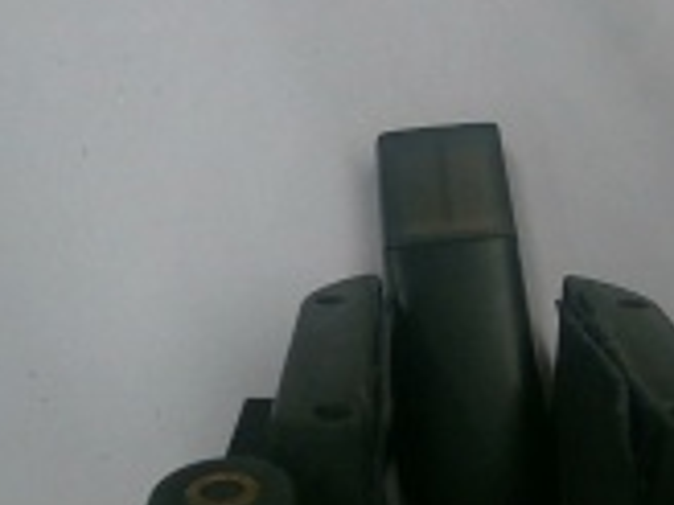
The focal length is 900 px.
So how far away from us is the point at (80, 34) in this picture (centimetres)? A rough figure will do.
13 centimetres
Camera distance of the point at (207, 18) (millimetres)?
132 millimetres
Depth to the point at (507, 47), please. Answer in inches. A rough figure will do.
5 inches
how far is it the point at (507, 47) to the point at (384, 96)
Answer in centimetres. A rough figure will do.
2 centimetres
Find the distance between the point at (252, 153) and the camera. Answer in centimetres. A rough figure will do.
12 centimetres
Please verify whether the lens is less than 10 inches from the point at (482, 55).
yes
